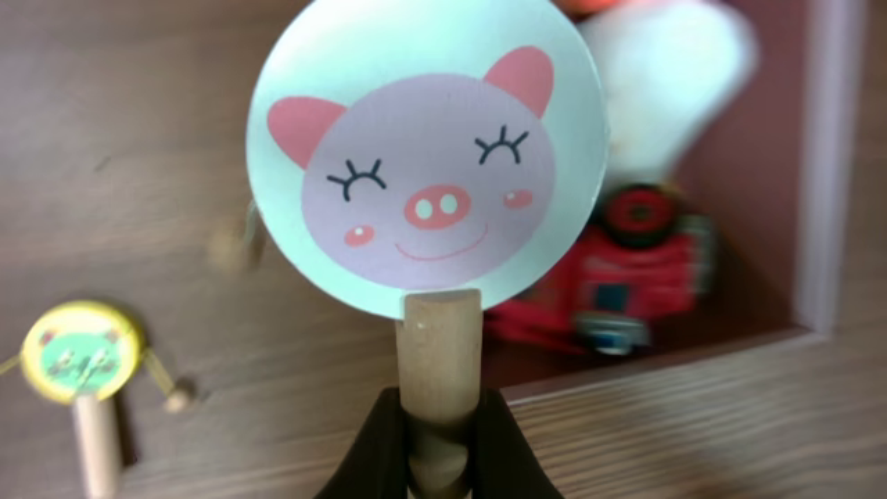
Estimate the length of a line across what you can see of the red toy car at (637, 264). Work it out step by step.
Real size ≈ 8.9 cm
Edge pixels: (550, 346), (693, 213)
Apparent size = √((693 - 550)² + (346 - 213)²) = 195 px
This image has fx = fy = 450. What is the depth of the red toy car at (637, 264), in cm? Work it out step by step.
Depth = focal length × real size / apparent size = 450 × 8.9 / 195 = 20.5 cm
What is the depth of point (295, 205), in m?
0.065
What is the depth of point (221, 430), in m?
0.254
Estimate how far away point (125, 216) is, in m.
0.226
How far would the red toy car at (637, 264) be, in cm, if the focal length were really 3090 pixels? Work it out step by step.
Depth = focal length × real size / apparent size = 3090 × 8.9 / 195 = 141.0 cm
